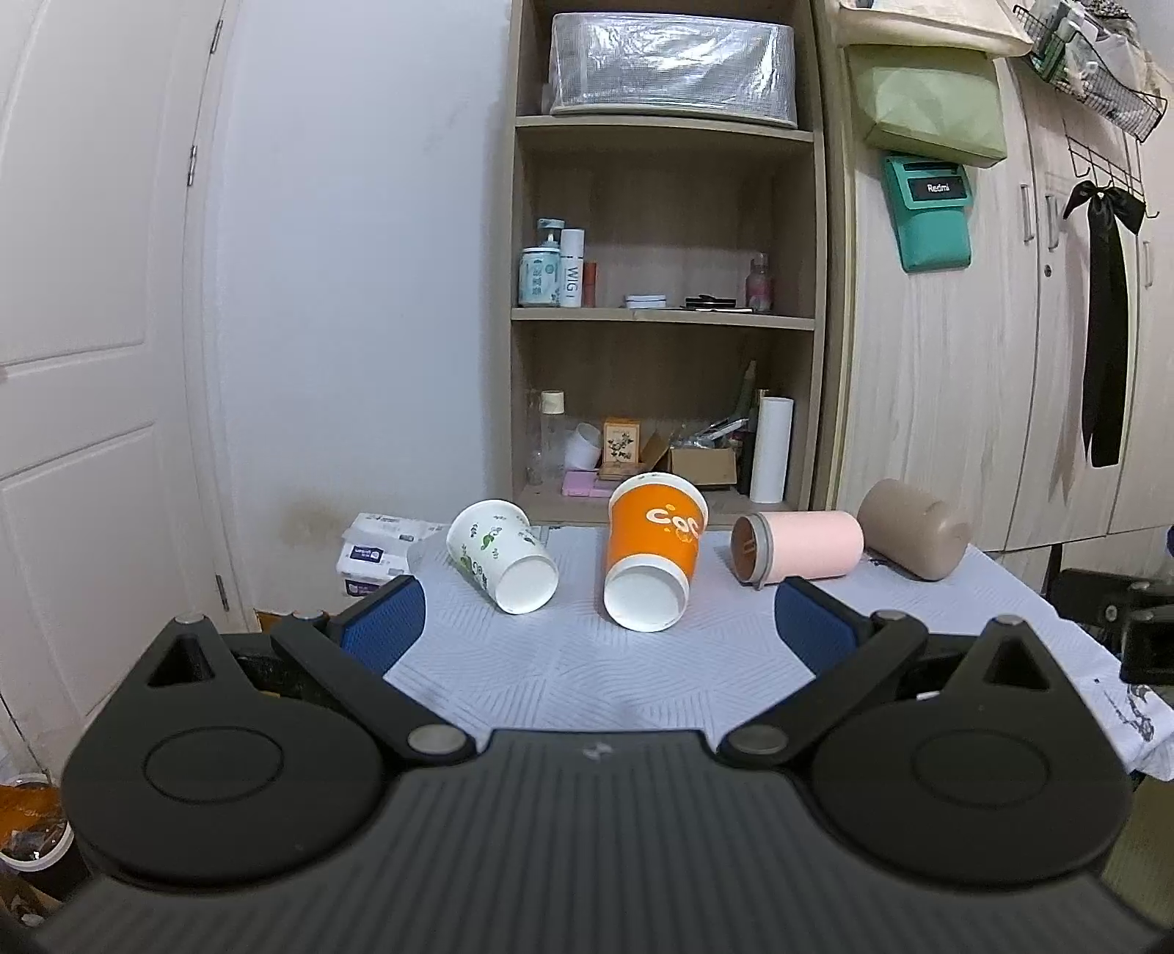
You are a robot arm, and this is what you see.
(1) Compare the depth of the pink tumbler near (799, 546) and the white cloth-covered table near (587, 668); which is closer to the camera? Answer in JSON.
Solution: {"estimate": "white cloth-covered table"}
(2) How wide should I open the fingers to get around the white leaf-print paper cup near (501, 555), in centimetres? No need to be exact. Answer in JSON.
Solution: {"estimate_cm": 6}
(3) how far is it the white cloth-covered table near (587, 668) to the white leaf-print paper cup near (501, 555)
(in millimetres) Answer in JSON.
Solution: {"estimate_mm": 108}
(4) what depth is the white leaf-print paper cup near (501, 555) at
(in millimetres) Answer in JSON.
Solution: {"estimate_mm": 395}
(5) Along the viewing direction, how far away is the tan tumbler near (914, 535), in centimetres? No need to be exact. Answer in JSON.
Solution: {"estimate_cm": 44}
